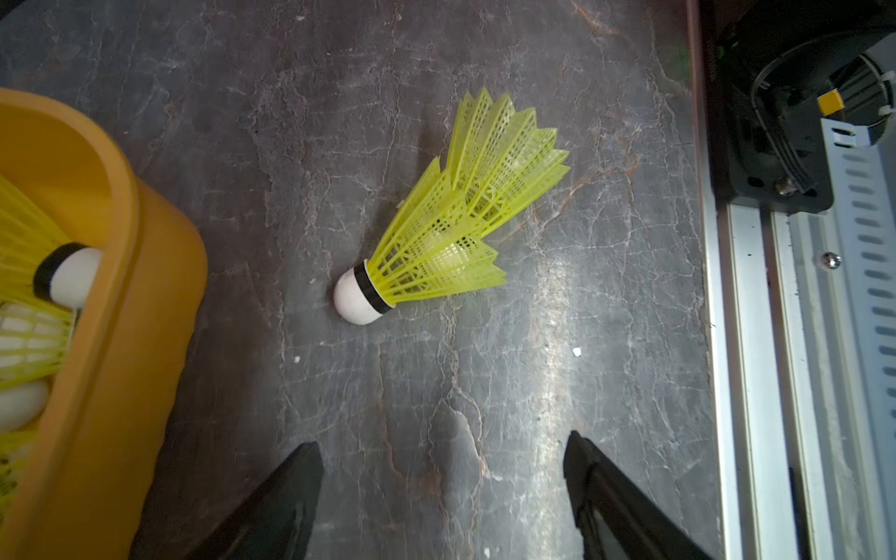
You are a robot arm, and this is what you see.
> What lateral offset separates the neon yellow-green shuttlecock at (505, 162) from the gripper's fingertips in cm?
From here, 2.7 centimeters to the right.
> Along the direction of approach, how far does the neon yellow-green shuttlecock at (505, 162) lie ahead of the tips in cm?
About 8.4 centimeters.
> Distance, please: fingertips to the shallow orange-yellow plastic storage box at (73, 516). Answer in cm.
It's 11.8 centimeters.
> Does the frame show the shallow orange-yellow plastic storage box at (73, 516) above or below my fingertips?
The shallow orange-yellow plastic storage box at (73, 516) appears below the fingertips in the frame.
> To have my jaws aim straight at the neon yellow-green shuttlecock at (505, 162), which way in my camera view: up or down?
Go up.
